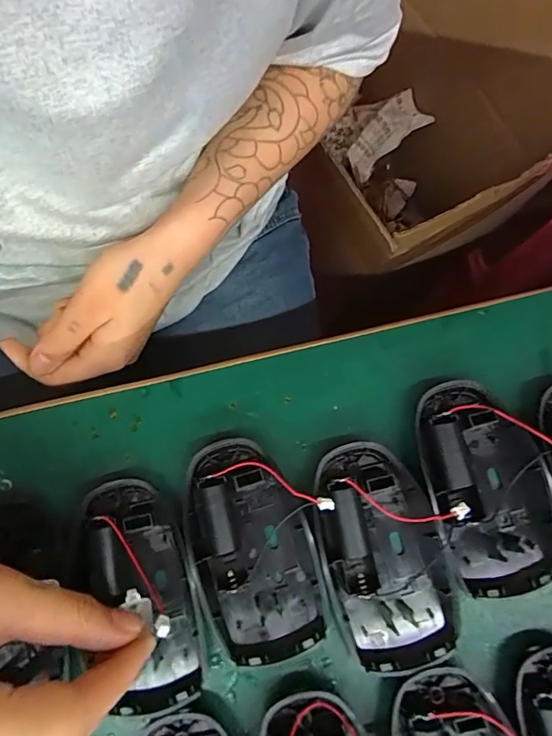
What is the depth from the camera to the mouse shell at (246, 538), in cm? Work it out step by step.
Edges: (223, 439), (284, 660)
Actual size across the view ≈ 11.3 cm
Size in pixels = √((284 − 223)² + (660 − 439)²) = 229 px
Focal length ≈ 470 px
Distance = focal length × actual size ÷ size in pixels = 470 × 11.3 ÷ 229 = 23.2 cm
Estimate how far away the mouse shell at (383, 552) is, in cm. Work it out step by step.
Edges: (354, 441), (407, 674)
Actual size across the view ≈ 11.6 cm
Size in pixels = √((407 − 354)² + (674 − 441)²) = 239 px
Distance = focal length × actual size ÷ size in pixels = 470 × 11.6 ÷ 239 = 22.8 cm
